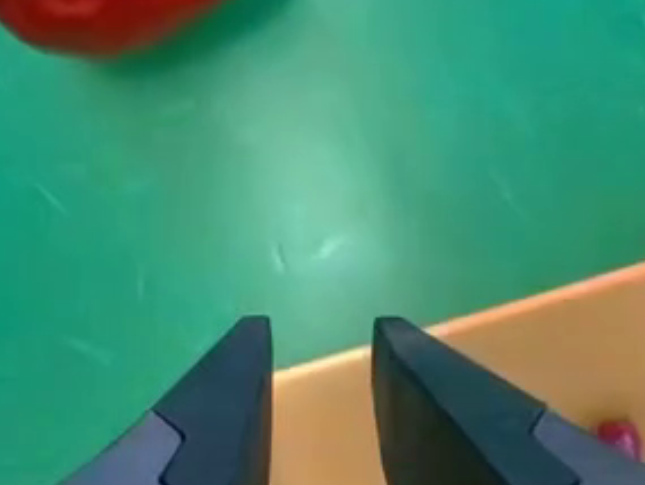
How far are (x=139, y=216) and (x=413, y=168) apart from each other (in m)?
0.097

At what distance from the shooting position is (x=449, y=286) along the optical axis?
0.774 ft

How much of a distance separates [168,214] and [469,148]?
10.4cm

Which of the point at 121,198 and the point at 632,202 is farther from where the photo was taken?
the point at 121,198

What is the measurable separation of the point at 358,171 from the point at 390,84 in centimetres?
3.0

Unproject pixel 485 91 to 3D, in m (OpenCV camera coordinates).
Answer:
(0.051, -0.048, 0.236)

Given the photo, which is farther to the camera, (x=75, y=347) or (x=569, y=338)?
(x=75, y=347)

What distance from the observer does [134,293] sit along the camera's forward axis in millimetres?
258

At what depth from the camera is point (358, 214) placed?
9.56 inches

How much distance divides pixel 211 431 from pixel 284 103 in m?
0.191

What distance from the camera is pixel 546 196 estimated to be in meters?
0.231

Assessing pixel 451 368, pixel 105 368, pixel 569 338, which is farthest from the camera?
pixel 105 368

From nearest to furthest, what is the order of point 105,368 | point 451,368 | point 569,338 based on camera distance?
point 451,368 < point 569,338 < point 105,368

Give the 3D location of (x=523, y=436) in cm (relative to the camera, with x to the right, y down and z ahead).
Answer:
(1.9, 1.8, 7.1)

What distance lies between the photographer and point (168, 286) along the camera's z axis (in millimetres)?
255

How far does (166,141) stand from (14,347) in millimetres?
96

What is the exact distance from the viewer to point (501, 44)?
236 millimetres

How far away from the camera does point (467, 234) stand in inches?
9.28

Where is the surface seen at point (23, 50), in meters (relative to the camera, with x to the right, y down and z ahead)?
(-0.114, -0.073, 0.271)

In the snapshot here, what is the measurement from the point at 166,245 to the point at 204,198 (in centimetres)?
2.2

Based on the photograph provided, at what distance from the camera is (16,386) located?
0.266 meters

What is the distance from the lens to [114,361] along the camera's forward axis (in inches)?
10.17
